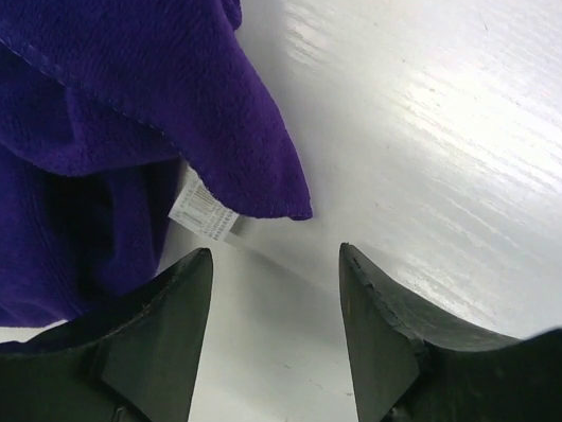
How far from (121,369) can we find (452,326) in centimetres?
6.0

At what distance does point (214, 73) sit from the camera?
0.363 ft

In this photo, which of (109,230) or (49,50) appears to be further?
(109,230)

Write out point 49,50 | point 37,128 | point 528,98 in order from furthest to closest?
point 528,98, point 37,128, point 49,50

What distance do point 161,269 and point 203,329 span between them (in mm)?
60

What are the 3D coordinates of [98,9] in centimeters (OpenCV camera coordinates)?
(-4.3, -4.8, 9.8)

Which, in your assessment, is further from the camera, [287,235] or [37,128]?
[287,235]

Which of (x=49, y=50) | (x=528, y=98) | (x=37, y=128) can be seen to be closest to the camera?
(x=49, y=50)

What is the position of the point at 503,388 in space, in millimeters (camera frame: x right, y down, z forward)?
(22, 17, 41)

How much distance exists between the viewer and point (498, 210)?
0.157 meters

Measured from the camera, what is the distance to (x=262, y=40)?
0.155 meters

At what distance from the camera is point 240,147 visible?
12.4 centimetres

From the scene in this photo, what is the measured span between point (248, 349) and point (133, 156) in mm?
101

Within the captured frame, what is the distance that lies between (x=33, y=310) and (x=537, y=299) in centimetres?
19.4

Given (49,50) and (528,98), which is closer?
(49,50)

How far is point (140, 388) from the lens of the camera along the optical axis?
0.256 feet

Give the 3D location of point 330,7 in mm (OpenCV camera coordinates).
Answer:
(18, -74, 149)

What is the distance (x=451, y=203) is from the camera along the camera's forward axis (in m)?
0.159

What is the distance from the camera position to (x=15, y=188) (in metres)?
0.137

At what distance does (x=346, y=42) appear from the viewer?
0.151m

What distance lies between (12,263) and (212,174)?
77 millimetres

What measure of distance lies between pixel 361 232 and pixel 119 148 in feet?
0.309

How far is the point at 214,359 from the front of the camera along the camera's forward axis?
18.9 centimetres
